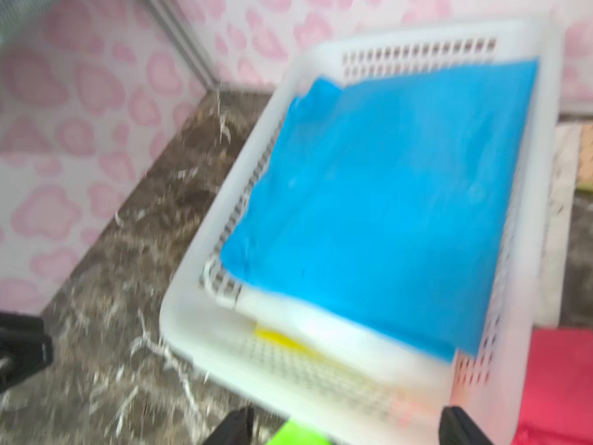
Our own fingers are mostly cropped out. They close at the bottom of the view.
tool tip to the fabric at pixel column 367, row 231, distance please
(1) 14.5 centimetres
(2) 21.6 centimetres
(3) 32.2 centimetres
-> (1)
